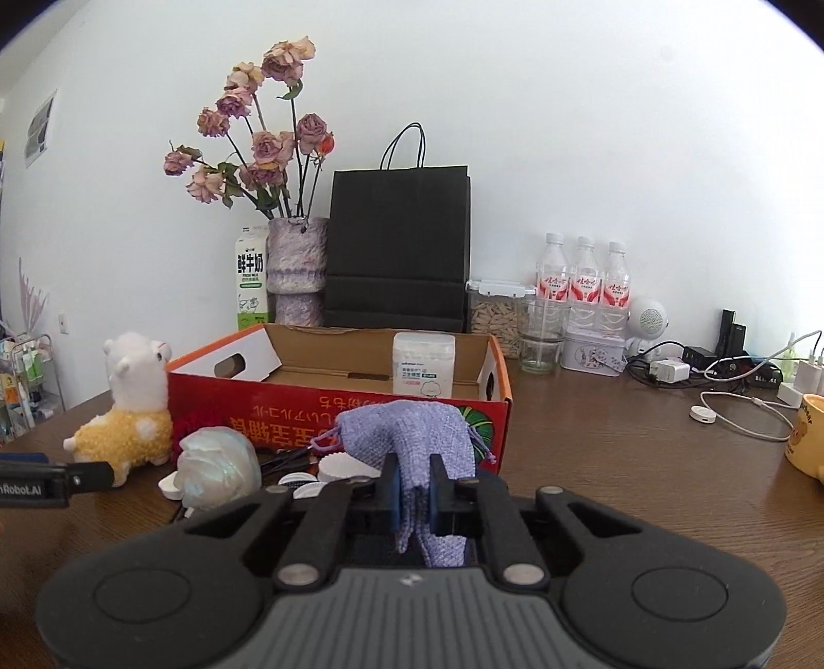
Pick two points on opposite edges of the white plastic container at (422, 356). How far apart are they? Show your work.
Actual size: about 6.3 cm
Edges: (393, 363), (453, 366)
Apparent size = sqrt((453 - 393)^2 + (366 - 363)^2) = 60 px
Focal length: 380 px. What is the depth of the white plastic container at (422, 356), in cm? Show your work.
Distance from the camera = focal length * actual size / apparent size = 380 * 6.3 / 60 = 39.9 cm
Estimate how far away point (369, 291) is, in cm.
65.9
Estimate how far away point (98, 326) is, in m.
1.03
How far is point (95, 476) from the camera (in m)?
0.17
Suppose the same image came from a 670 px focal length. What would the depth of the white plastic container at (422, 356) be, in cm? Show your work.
Distance from the camera = focal length * actual size / apparent size = 670 * 6.3 / 60 = 70.3 cm
